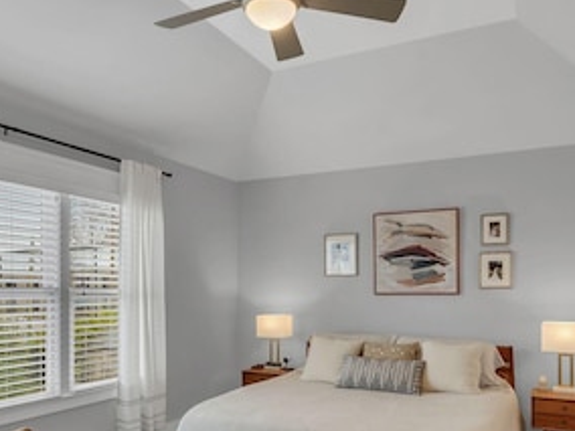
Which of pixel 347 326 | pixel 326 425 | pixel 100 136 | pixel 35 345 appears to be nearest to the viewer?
pixel 326 425

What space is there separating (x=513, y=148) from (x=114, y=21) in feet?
10.8

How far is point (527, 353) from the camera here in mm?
4352

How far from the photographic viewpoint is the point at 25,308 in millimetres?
3630

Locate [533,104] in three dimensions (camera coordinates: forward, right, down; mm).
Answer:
(4344, 1929, -827)

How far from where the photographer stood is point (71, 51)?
354 cm

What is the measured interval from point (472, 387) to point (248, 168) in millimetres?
3188

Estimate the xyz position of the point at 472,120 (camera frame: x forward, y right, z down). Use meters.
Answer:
(4.60, 1.55, -0.75)

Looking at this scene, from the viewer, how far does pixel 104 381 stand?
13.4ft

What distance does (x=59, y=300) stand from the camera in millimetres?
3860

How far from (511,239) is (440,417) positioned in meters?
2.11

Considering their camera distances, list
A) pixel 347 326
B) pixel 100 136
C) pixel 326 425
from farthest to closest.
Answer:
pixel 347 326 > pixel 100 136 > pixel 326 425

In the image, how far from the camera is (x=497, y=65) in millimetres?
4182

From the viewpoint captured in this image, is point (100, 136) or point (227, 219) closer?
point (100, 136)

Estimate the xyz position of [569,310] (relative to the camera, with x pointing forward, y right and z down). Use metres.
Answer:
(4.28, 2.32, 0.81)

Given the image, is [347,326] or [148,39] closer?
[148,39]

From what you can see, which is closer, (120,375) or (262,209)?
(120,375)

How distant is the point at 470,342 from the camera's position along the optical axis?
13.5ft

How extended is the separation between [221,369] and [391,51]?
338cm

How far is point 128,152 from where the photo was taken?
4.60 metres

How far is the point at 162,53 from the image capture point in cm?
393

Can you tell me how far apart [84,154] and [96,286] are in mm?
1020

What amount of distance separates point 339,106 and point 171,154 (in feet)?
5.17
